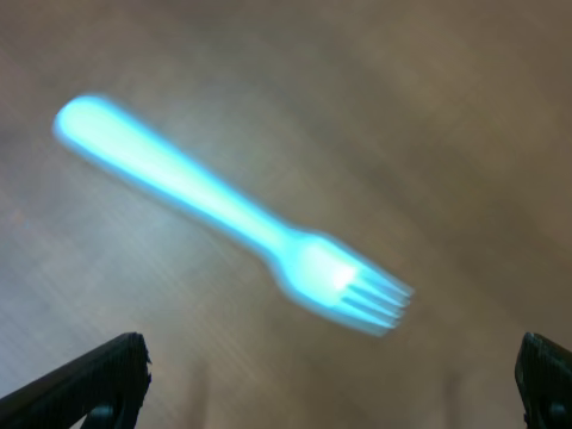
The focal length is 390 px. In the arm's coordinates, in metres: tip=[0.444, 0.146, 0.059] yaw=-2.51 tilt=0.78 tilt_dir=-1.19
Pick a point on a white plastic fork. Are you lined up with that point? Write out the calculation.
White plastic fork: pixel (329, 279)
Where the gripper would land if lowered straight down: (290, 343)
Offset right in the image ≈ 0.016 m
Offset up in the image ≈ 0.027 m
Image right, in the arm's axes = (cos(yaw), sin(yaw)) = (cos(-2.51), sin(-2.51)) = (-0.807, -0.590)
Image up, in the arm's axes = (-sin(yaw), cos(yaw)) = (0.590, -0.807)
Move = offset right * image right + offset up * image up = 0.016 * (-0.807, -0.590) + 0.027 * (0.590, -0.807) = (0.003, -0.031) m
New position = tip + move = (0.444, 0.146) + (0.003, -0.031) = (0.447, 0.115) m
Length of the move = sqrt(0.003^2 + (-0.031)^2) = 0.031 m
Lined up (within 0.02 m)? 0.031 >= 0.02, so no
